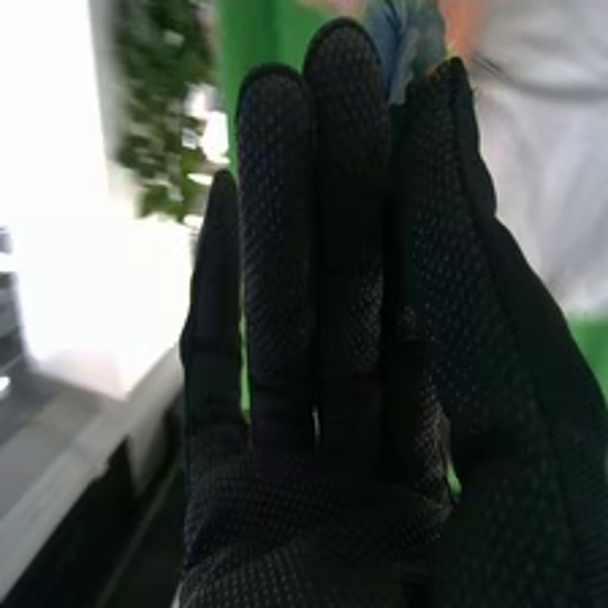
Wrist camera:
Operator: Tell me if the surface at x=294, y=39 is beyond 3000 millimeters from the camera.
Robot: No
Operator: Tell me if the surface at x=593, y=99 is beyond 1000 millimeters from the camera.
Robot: No
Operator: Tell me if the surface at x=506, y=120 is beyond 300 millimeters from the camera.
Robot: Yes
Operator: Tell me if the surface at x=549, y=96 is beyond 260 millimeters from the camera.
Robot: Yes
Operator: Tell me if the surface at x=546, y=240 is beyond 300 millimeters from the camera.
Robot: Yes
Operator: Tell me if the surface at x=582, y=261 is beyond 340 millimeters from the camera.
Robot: Yes
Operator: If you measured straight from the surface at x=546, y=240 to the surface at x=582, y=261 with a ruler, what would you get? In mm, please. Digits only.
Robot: 70
